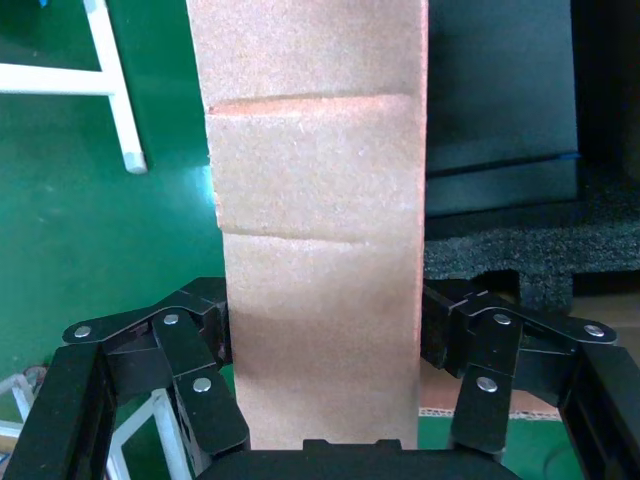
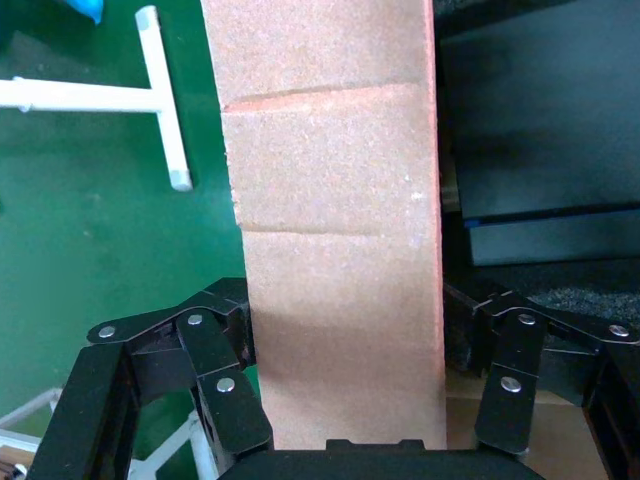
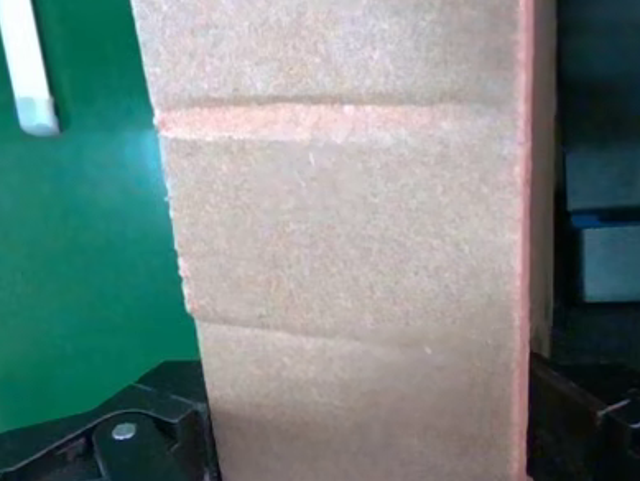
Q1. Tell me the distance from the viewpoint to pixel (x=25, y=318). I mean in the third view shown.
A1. about 1.46 m

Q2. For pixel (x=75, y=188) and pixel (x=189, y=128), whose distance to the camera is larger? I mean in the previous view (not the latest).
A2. pixel (x=75, y=188)

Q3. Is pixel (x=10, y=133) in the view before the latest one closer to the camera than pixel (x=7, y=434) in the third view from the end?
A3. nope

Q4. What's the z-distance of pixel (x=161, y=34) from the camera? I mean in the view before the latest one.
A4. about 1.23 m

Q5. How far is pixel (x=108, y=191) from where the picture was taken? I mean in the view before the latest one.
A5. about 1.51 m

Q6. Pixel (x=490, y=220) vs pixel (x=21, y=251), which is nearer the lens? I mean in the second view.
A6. pixel (x=490, y=220)

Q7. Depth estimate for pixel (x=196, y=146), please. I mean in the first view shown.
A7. about 1.27 m

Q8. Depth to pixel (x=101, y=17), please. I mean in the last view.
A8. about 1.18 m

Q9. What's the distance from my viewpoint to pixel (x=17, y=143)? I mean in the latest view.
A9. about 1.32 m

